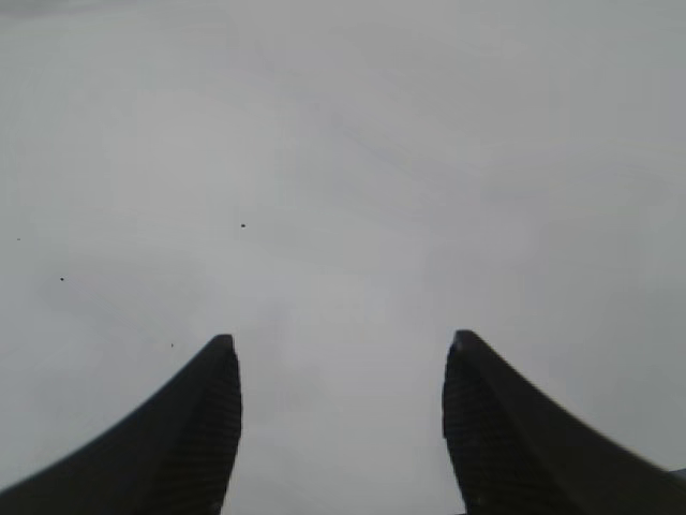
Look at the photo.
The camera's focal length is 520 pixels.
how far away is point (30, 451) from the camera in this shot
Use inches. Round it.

12 inches, roughly.

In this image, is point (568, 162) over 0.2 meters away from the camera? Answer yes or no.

yes

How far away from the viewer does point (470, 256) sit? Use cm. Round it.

That's 30 centimeters.

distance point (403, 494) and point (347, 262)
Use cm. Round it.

Approximately 16 centimeters.

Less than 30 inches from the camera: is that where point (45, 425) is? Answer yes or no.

yes

